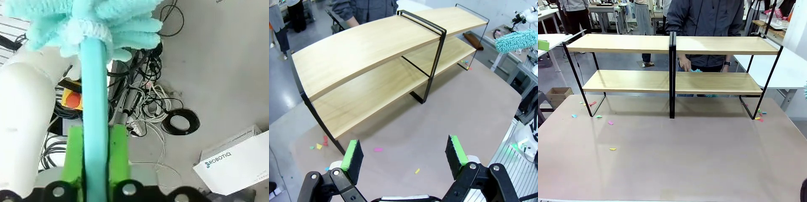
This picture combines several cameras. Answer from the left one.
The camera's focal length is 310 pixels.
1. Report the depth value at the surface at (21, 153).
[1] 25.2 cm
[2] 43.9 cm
[2] 43.9 cm
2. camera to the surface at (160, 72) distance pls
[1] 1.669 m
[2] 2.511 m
[1] 1.669 m
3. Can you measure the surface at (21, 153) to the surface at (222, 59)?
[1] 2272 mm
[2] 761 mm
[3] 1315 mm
[3] 1315 mm
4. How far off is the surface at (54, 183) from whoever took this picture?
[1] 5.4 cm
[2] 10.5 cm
[2] 10.5 cm
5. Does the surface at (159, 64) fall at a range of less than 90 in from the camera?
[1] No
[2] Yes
[2] Yes
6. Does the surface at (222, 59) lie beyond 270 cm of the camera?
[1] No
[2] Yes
[1] No
